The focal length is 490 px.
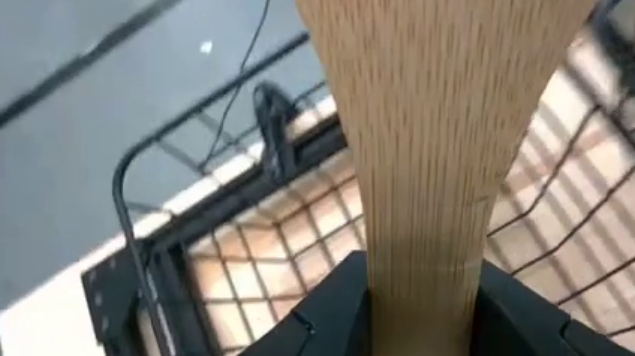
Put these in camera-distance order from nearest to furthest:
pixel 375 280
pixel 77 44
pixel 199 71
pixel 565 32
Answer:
pixel 565 32, pixel 375 280, pixel 199 71, pixel 77 44

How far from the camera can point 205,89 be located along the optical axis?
162.5cm

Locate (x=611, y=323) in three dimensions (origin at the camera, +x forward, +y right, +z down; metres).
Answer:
(0.260, 0.171, 0.085)

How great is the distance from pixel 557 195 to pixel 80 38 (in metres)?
2.058

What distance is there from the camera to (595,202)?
0.929ft

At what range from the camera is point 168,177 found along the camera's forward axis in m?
1.572

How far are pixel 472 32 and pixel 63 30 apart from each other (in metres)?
2.280

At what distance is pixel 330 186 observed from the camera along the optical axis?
0.358 meters

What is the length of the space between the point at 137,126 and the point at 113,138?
0.102 m

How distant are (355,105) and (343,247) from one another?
27.8 centimetres

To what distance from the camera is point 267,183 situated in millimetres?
359

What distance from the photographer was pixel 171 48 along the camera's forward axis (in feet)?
5.759

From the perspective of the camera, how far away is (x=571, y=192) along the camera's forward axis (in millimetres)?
290

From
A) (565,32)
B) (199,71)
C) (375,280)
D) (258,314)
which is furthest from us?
(199,71)

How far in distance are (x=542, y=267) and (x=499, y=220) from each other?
0.039 metres

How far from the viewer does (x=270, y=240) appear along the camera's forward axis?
36.5cm

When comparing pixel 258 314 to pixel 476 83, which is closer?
pixel 476 83

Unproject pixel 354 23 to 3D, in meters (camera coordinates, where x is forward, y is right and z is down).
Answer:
(0.065, 0.005, -0.021)

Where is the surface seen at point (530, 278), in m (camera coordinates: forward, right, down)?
(0.285, 0.132, 0.063)

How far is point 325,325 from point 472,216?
28 mm

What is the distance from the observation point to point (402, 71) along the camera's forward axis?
6.6cm

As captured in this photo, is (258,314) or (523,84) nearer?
(523,84)

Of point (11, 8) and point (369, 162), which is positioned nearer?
point (369, 162)
